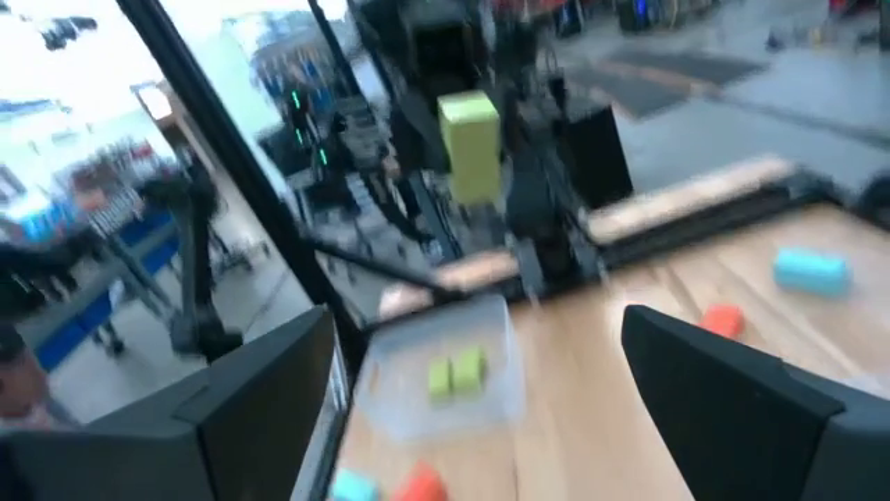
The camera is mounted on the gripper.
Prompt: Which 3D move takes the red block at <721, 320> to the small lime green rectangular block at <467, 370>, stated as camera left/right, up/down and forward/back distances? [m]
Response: 0.275 m to the left, 0.075 m down, 0.074 m forward.

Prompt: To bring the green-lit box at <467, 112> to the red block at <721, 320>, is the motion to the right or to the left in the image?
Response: Right.

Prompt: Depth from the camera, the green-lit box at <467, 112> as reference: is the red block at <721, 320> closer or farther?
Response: Farther.

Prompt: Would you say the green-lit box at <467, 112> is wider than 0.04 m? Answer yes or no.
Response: No.

